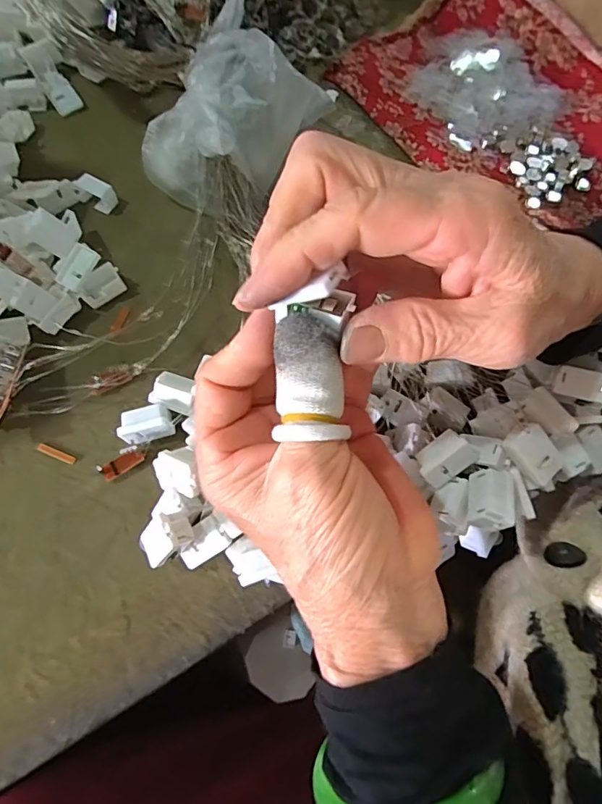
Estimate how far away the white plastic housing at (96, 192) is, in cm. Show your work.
Edges: (83, 174), (114, 210)
True span ≈ 3.2 cm
Span in the image = √((114 - 83)² + (210 - 174)²) = 48 px
Focal length ≈ 490 px
Distance from the camera = focal length × true span / span in the image = 490 × 3.2 / 48 = 32.7 cm
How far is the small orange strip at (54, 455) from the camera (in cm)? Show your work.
Edges: (37, 445), (76, 462)
True span ≈ 2.3 cm
Span in the image = √((76 - 37)² + (462 - 445)²) = 43 px
Distance from the camera = focal length × true span / span in the image = 490 × 2.3 / 43 = 26.2 cm
